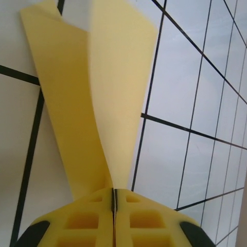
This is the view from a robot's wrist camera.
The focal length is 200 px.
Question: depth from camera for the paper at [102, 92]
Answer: Around 14.3 cm

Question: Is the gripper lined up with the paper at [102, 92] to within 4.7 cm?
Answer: Yes

